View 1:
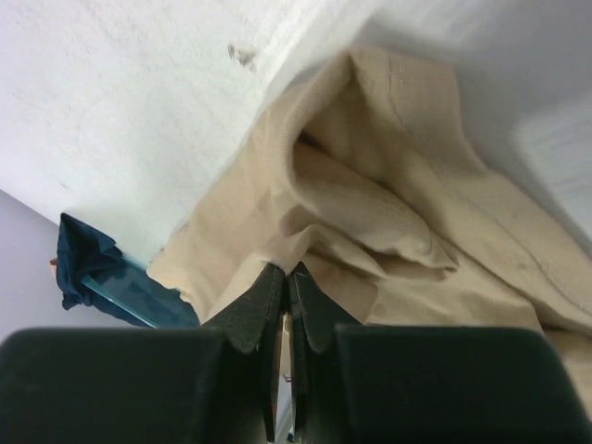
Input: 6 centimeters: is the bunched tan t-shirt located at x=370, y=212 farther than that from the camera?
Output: yes
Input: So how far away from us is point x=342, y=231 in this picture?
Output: Estimated at 15.0 centimeters.
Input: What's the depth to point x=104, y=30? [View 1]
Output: 16.3 centimeters, roughly.
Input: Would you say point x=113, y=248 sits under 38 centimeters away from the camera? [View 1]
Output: no
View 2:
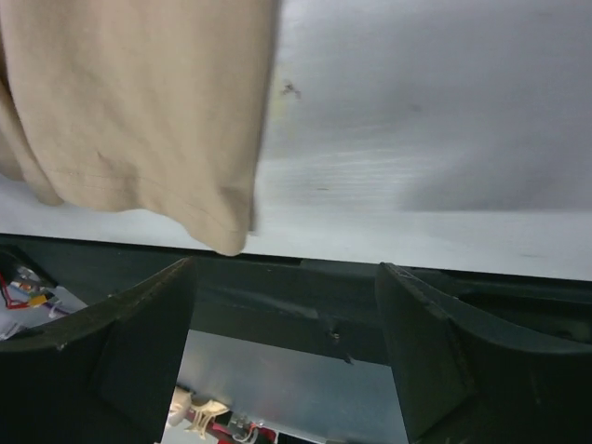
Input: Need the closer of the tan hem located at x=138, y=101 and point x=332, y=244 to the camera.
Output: That would be the tan hem located at x=138, y=101.
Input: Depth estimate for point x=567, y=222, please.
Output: The depth is 14.2 centimeters.
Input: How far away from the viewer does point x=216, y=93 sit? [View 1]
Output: Approximately 16.0 centimeters.
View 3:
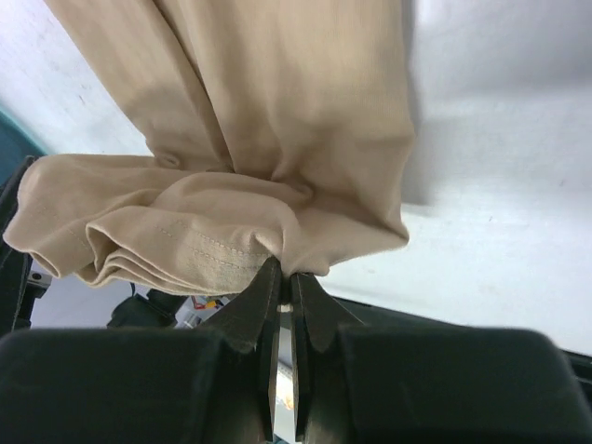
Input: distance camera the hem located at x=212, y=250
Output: 15.2 centimeters or so.
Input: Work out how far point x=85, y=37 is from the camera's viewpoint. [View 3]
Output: 21.4 centimeters from the camera.
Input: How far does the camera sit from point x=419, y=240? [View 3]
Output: Roughly 22.3 centimeters from the viewpoint.
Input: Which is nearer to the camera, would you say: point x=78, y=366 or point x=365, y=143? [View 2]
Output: Pretty sure it's point x=78, y=366.
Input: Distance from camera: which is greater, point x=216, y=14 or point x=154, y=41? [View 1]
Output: I'd go with point x=154, y=41.
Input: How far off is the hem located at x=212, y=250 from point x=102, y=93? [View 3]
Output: Roughly 21.7 centimeters in a straight line.
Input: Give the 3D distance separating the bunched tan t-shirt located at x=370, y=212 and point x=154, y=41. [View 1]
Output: That's roughly 11.4 centimeters.
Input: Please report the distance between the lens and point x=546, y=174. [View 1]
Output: I'd estimate 11.2 centimeters.
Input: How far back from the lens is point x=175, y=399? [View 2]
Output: Close to 66.4 centimeters.
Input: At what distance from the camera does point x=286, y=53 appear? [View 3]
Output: 15.7 centimeters, roughly.
